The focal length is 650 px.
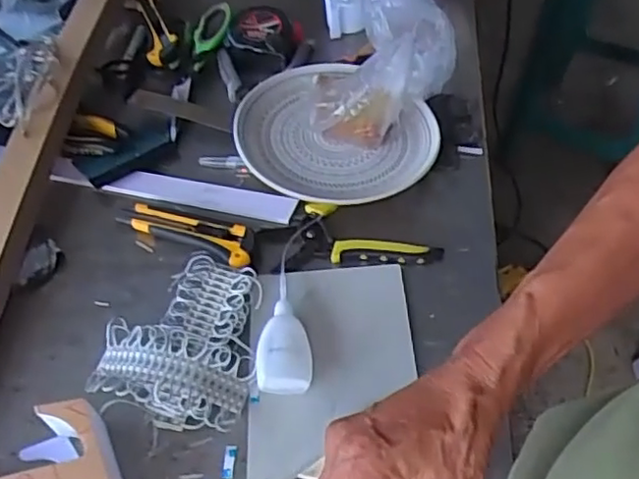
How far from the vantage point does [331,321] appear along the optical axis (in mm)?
558

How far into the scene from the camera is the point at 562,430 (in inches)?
16.34

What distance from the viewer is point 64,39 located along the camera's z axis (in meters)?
0.766

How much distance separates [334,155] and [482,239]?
0.560 feet

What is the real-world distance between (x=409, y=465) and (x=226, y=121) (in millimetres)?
487

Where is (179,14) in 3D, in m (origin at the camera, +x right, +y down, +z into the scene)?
(-0.201, -0.323, 0.933)

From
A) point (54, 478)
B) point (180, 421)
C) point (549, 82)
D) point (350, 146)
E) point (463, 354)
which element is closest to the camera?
point (463, 354)

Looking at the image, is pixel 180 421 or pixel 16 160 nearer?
pixel 180 421

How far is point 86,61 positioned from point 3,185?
0.710 feet

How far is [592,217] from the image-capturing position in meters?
0.370

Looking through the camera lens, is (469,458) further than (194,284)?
No

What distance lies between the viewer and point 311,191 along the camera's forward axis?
0.629 meters

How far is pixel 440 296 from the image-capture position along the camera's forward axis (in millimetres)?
585

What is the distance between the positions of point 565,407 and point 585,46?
150.6 centimetres

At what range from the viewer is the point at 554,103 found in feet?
6.053

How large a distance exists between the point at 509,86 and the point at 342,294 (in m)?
1.221

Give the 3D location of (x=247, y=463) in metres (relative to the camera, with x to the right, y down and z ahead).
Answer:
(-0.056, 0.173, 0.503)

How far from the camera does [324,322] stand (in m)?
0.557

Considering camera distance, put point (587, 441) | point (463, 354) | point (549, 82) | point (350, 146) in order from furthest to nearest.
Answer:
point (549, 82) > point (350, 146) > point (463, 354) > point (587, 441)

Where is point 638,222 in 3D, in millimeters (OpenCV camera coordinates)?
(175, -9, 356)

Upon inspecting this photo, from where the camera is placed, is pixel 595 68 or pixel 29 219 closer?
pixel 29 219

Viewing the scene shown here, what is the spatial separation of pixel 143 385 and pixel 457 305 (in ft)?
0.907

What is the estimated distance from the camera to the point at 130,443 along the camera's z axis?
518mm
